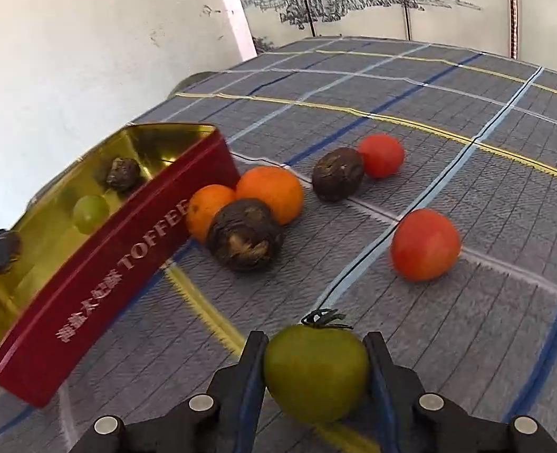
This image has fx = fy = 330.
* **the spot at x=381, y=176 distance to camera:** 19.7 cm
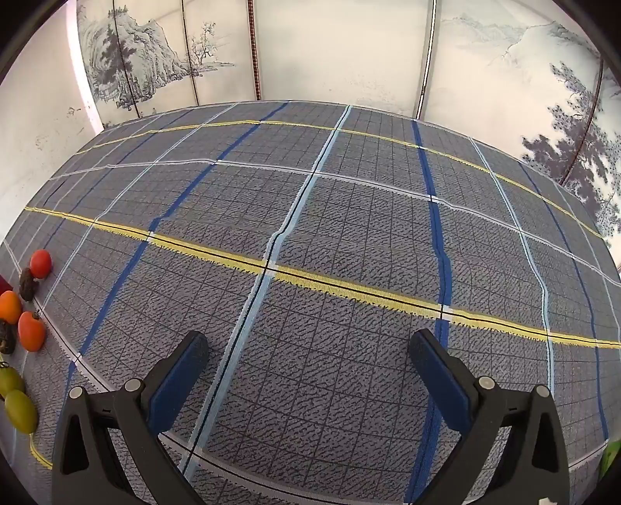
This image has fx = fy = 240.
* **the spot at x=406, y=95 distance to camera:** 50.3 cm
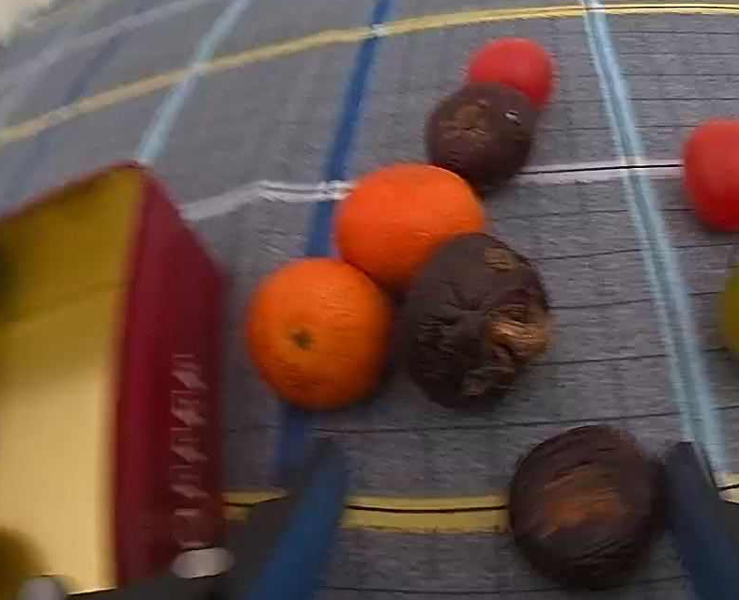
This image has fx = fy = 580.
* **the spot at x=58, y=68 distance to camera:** 37.0 cm
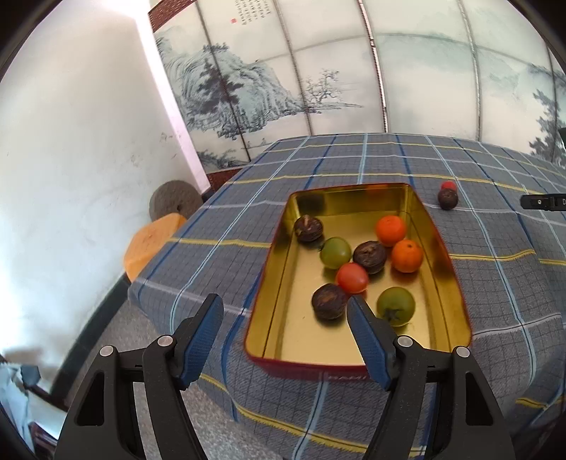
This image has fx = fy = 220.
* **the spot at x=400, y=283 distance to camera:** 20.7 cm
